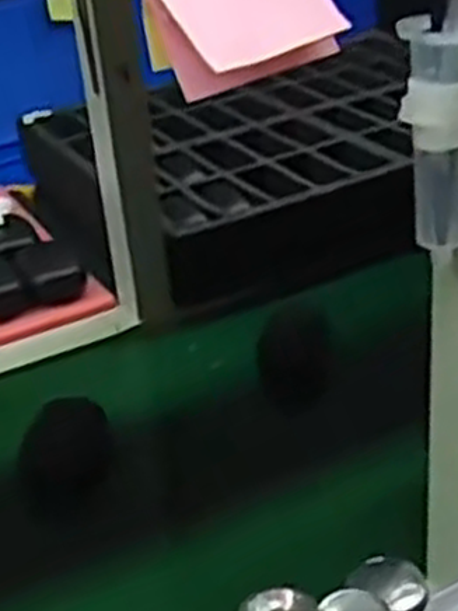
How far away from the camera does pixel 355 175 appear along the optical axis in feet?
3.36

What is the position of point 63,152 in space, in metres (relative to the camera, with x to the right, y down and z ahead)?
(-0.188, -0.174, 1.203)

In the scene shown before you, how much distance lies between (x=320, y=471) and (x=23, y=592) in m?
0.26

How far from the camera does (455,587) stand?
2.035ft

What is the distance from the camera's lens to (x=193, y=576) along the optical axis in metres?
0.84

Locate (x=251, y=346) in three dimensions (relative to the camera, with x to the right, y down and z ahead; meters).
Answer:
(0.020, 0.036, 0.899)

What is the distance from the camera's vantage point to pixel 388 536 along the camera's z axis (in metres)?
0.72

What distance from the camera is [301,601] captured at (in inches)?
17.86

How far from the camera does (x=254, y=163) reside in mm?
1101

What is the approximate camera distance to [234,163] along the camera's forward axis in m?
1.12

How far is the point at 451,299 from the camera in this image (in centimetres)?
53.9

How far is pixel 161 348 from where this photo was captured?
0.96 m

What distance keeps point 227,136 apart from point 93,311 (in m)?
0.31

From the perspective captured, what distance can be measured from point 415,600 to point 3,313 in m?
0.59

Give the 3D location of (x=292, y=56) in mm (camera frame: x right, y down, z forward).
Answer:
(25, -99, 419)

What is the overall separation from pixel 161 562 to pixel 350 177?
1.387 ft
